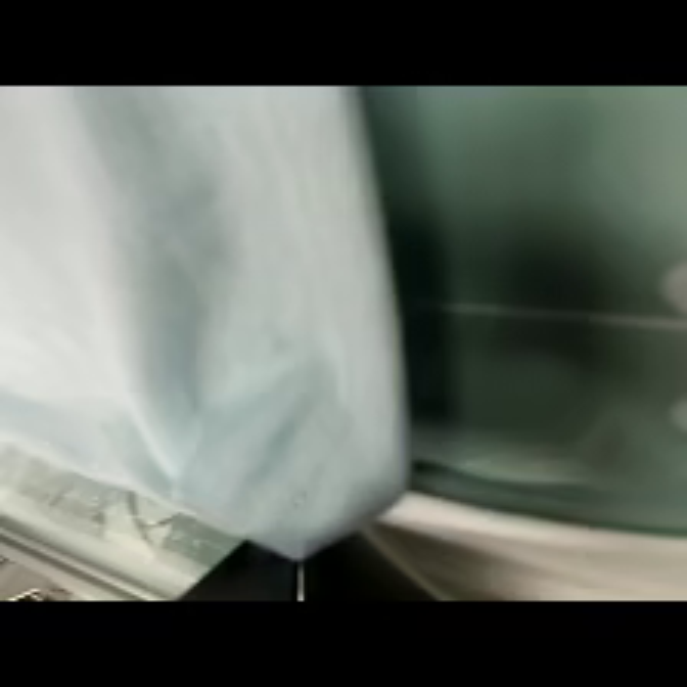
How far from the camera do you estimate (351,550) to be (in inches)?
6.12
